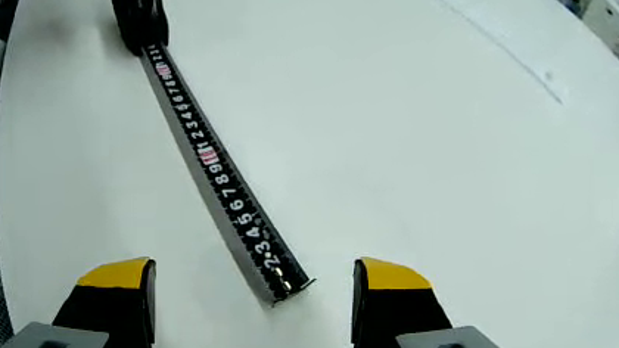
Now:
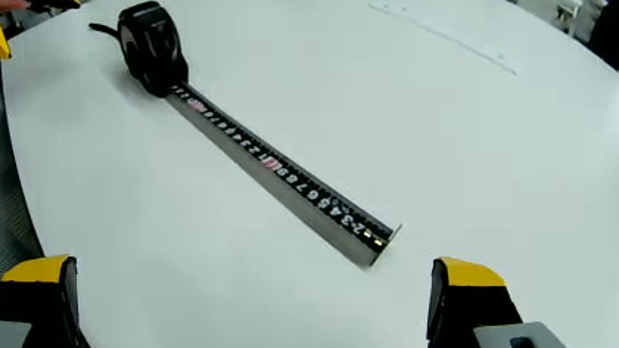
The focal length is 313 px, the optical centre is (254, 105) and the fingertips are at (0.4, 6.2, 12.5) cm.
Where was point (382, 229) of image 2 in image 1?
[297, 272]
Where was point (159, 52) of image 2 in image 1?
[134, 9]
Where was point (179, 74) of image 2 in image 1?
[158, 33]
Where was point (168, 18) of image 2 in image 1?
out of view
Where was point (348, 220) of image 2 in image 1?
[264, 248]
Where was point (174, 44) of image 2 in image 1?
[152, 2]
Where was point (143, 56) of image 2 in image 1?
[122, 11]
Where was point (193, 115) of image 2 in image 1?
[156, 82]
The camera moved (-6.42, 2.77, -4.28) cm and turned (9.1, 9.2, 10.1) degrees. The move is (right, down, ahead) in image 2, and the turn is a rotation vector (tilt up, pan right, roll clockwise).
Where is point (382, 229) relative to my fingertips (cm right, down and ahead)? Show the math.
Same point in image 1: (297, 272)
Lens distortion: noticeable, but triangulation still works here
With the camera's turn undone = (297, 272) rotated by (-9.1, -9.2, -10.1) degrees = (284, 331)
Disparity in y = 331 - 229 = 102 px
Pixels from centre = 331 - 105 = 226 px
Depth = (focal length · move down - pixels from centre · move ahead) / disparity = (313 · 2.77 - 226 · (-4.28)) / 102 = (867.01 - (-967.28)) / 102 = 1834.29 / 102 = 18.0 cm
Right of the camera ≈ 8.3 cm
Down from the camera ≈ 8.1 cm
From the fingertips = (right, down, depth) - fingertips = (8.3, 8.1, 18.0) - (0.4, 6.2, 12.5) = (7.9, 1.9, 5.5) cm
Between the fingers? no
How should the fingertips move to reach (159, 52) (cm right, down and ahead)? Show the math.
Same point in image 1: (134, 9)
Lens distortion: too large to triangulate
Estimated depth ≈ 28.2 cm
Right of the camera ≈ -8.9 cm
Down from the camera ≈ -5.0 cm
From the fingertips = (right, down, depth) - fingertips = (-8.9, -5.0, 28.2) - (0.4, 6.2, 12.5) = (-9.3, -11.2, 15.7) cm
Between the fingers? no
